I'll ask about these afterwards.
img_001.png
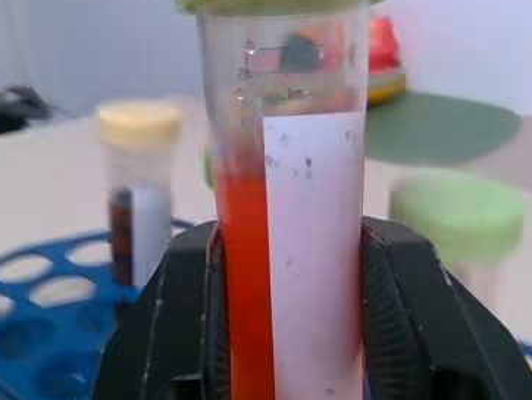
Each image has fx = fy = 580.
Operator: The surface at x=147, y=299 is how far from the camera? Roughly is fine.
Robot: 8 centimeters
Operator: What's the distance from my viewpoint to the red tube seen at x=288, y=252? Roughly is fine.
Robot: 9 centimeters
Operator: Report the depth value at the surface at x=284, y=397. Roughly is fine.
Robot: 9 centimeters
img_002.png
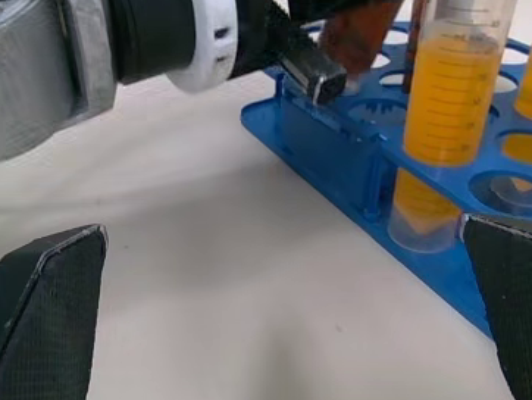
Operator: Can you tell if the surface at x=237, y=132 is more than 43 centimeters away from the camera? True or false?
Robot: false
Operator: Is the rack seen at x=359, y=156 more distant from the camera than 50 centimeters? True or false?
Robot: false
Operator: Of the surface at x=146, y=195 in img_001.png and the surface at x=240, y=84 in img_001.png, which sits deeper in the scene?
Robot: the surface at x=146, y=195 in img_001.png
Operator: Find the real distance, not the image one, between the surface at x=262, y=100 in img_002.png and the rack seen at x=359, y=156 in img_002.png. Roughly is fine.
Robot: 12 centimeters
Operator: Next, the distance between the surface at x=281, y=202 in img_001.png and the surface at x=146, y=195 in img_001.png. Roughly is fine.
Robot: 16 centimeters
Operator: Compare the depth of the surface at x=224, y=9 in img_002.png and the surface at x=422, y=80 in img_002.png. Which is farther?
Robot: the surface at x=422, y=80 in img_002.png
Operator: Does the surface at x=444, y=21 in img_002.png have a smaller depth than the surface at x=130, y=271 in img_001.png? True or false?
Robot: true
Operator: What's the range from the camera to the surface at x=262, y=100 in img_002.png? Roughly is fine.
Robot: 34 centimeters
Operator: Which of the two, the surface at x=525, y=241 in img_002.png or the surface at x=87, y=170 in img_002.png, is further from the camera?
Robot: the surface at x=87, y=170 in img_002.png
